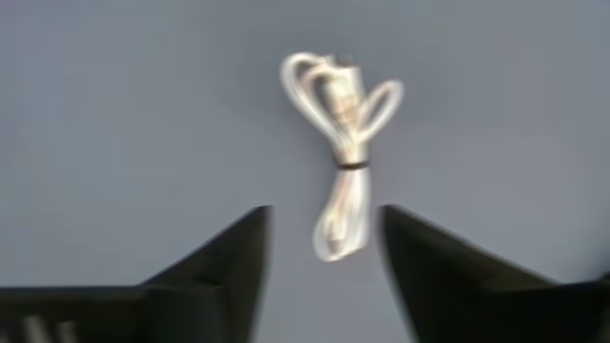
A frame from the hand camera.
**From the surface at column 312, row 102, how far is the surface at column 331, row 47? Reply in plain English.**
Straight-line distance, the surface at column 312, row 102 to the surface at column 331, row 47: 3.0 centimetres.

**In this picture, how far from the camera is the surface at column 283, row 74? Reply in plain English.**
Measured from the camera, the surface at column 283, row 74 is 16.1 centimetres away.

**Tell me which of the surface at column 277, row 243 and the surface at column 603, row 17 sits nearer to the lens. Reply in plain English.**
Looking at the surface at column 277, row 243 and the surface at column 603, row 17, what sits nearer the lens is the surface at column 603, row 17.

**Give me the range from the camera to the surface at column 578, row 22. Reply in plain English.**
Relative to the camera, the surface at column 578, row 22 sits at a depth of 13.0 centimetres.

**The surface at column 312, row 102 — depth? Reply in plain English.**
The range from the camera to the surface at column 312, row 102 is 14.6 centimetres.

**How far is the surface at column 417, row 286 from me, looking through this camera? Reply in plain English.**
The depth of the surface at column 417, row 286 is 8.1 centimetres.

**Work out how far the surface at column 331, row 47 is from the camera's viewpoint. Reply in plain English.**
From the lens, the surface at column 331, row 47 is about 15.2 centimetres away.

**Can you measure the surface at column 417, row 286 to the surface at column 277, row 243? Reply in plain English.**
Straight-line distance, the surface at column 417, row 286 to the surface at column 277, row 243: 13.2 centimetres.

